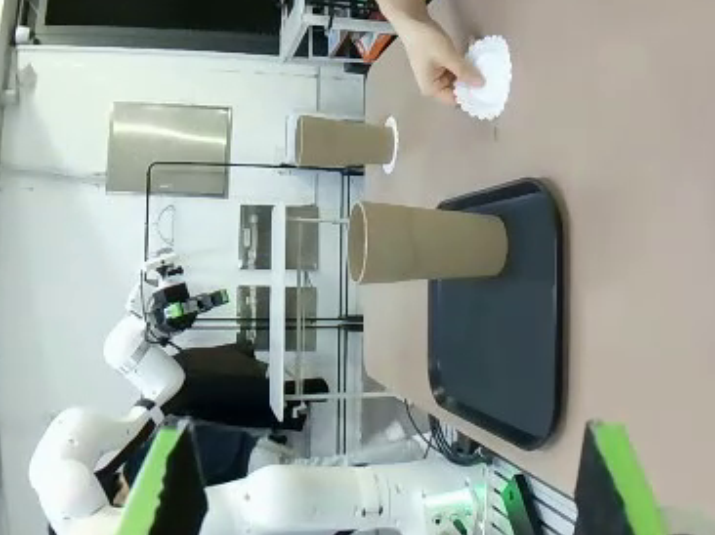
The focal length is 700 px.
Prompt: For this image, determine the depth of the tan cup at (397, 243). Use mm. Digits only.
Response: 687

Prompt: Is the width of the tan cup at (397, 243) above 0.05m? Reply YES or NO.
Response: YES

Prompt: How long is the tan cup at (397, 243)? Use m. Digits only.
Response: 0.169

